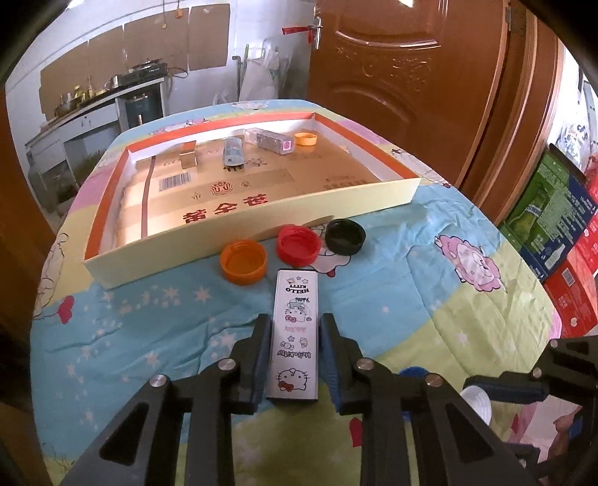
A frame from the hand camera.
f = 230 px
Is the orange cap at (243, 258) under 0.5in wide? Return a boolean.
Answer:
False
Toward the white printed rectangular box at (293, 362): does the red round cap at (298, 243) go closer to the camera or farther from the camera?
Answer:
Closer
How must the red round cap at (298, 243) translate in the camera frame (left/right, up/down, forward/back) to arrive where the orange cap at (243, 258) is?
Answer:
Left by 1.4in, down by 0.4in, back by 0.4in
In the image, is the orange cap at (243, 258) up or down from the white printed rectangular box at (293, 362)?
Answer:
Up
